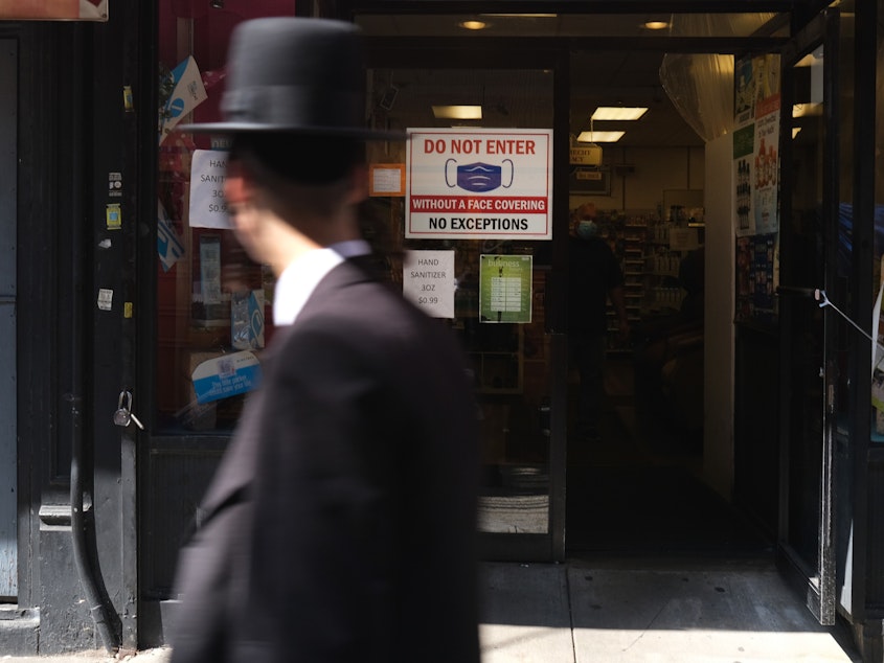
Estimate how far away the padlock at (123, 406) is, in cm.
416.0
